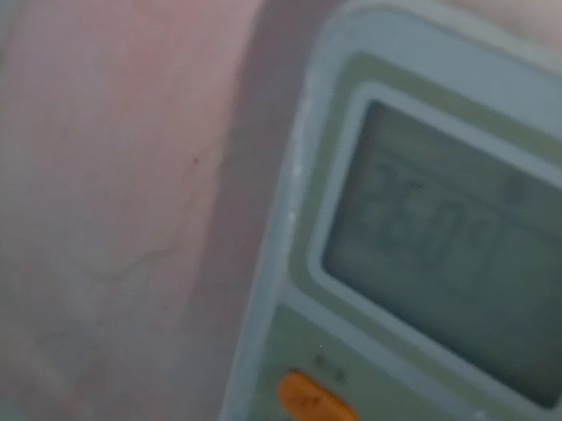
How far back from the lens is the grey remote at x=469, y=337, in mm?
About 66 millimetres from the camera.

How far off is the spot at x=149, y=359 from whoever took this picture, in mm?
Close to 107 millimetres.

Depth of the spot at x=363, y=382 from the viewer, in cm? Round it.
7 centimetres from the camera.

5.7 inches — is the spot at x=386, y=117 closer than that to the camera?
Yes

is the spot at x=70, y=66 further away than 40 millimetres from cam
Yes

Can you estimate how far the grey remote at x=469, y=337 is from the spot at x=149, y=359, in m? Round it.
About 0.06 metres.

